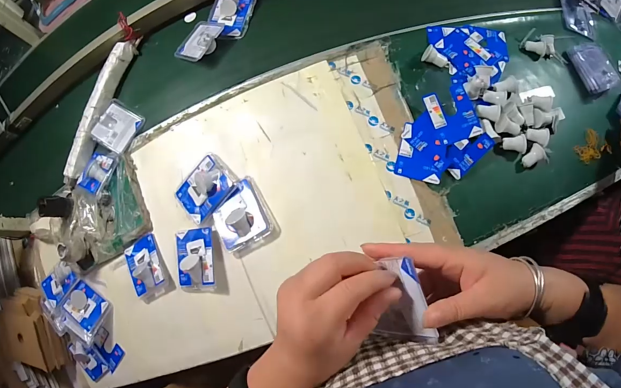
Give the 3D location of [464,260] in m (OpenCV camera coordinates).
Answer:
(0.118, 0.052, 0.232)

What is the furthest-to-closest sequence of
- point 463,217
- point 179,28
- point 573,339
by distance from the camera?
point 179,28 → point 463,217 → point 573,339

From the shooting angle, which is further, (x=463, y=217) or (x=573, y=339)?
(x=463, y=217)

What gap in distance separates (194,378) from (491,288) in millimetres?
521

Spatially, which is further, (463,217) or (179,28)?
(179,28)

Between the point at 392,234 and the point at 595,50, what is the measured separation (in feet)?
2.01

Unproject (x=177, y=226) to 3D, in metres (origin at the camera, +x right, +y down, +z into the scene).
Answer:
(-0.225, 0.050, 0.522)

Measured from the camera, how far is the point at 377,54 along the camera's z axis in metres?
0.53

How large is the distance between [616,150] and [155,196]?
913 mm

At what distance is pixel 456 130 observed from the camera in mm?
480

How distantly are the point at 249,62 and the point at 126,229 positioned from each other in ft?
1.19

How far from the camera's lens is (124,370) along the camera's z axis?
50.7 centimetres

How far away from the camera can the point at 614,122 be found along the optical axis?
46.7 centimetres

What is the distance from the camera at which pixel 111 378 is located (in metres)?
0.51

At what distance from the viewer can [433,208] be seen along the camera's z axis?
490 millimetres

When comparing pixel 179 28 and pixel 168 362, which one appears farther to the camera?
pixel 179 28

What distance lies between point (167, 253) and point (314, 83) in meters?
0.37

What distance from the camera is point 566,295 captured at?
21.0cm

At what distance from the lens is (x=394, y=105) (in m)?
0.52

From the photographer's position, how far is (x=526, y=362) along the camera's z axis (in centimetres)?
14.4

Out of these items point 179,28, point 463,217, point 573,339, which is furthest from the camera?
point 179,28

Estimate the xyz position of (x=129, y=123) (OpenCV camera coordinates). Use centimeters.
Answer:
(-35.3, -13.7, 55.8)

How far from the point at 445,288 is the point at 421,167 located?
26.2cm
